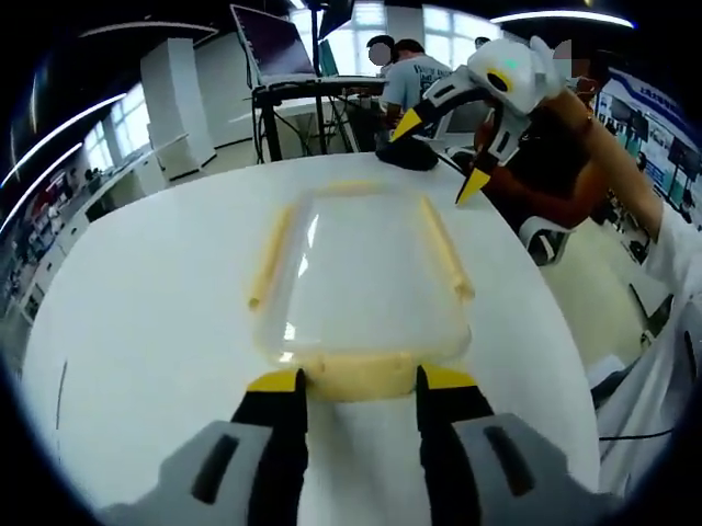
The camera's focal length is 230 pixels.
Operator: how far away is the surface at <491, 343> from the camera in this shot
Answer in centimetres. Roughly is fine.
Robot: It's 13 centimetres away.
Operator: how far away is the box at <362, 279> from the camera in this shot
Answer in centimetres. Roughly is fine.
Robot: It's 17 centimetres away.
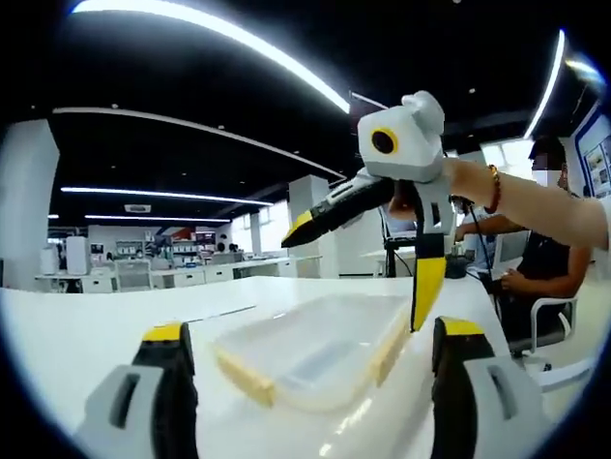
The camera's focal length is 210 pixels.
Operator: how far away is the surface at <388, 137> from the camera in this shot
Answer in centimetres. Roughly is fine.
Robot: It's 15 centimetres away.
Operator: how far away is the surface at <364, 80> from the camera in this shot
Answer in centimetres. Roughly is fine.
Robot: It's 208 centimetres away.
